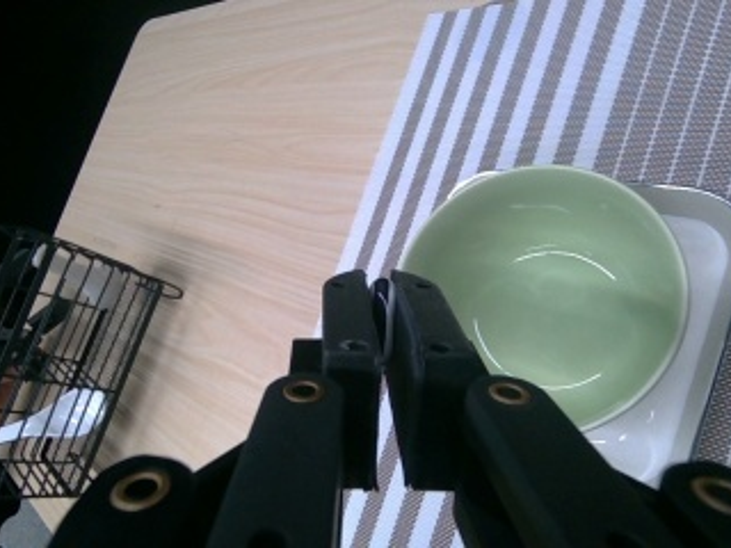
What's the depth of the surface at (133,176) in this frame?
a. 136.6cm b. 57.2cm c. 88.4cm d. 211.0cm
b.
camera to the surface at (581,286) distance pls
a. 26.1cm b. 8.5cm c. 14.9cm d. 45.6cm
a.
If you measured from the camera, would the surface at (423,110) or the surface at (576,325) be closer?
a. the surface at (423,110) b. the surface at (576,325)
b.
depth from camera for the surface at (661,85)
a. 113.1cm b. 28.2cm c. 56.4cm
b.
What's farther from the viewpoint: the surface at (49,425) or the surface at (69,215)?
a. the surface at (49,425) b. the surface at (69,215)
b.
